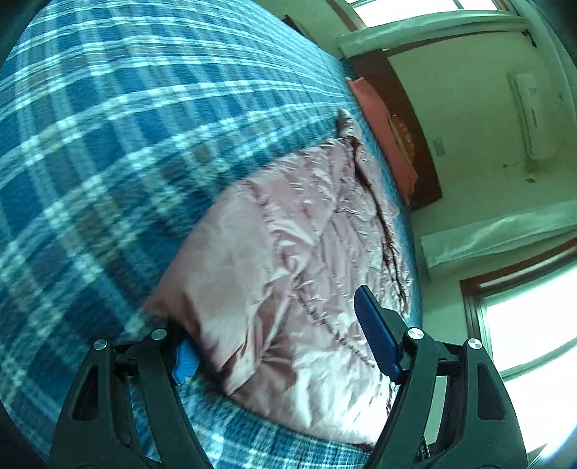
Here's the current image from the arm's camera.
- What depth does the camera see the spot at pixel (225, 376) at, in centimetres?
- 9.4cm
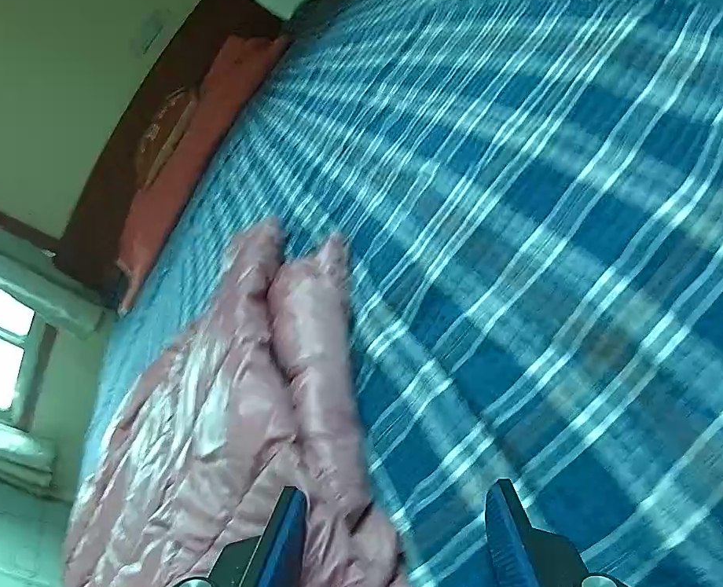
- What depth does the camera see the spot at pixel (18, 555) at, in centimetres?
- 189.8cm
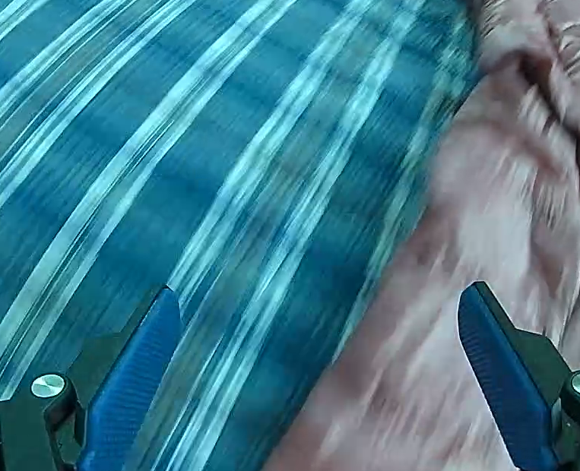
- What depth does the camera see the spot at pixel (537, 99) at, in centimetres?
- 21.2cm
